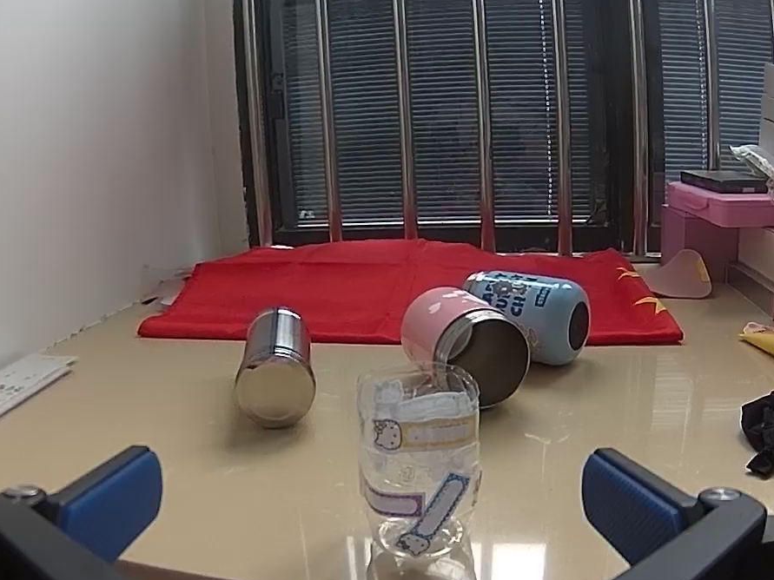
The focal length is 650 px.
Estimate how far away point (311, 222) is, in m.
1.25
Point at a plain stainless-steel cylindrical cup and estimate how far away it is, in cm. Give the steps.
Location: (275, 377)
Edge pixels: (240, 363), (314, 373)
Apparent size = √((314 − 240)² + (373 − 363)²) = 75 px
Actual size ≈ 5.9 cm
Depth = focal length × actual size / apparent size = 650 × 5.9 / 75 = 51.1 cm
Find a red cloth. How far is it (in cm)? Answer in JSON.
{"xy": [372, 295], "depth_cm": 83.6}
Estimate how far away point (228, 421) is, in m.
0.54
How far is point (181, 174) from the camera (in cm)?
112.2
